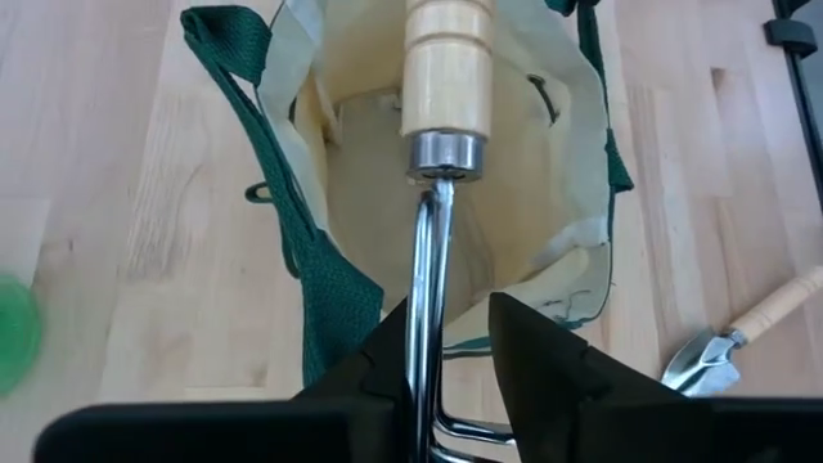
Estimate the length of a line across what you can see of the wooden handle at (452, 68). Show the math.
Real span ≈ 1.8 cm
Edge pixels: (405, 67), (490, 69)
Apparent span = √((490 - 405)² + (69 - 67)²) = 85 px
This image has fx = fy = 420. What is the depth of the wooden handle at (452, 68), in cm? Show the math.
Depth = focal length · real span / apparent span = 420 · 1.8 / 85 = 8.9 cm
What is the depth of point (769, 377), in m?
0.322
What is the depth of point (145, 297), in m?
0.257
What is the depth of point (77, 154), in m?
0.270
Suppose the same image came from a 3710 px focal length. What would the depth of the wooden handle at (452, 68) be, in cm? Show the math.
Depth = focal length · real span / apparent span = 3710 · 1.8 / 85 = 78.6 cm
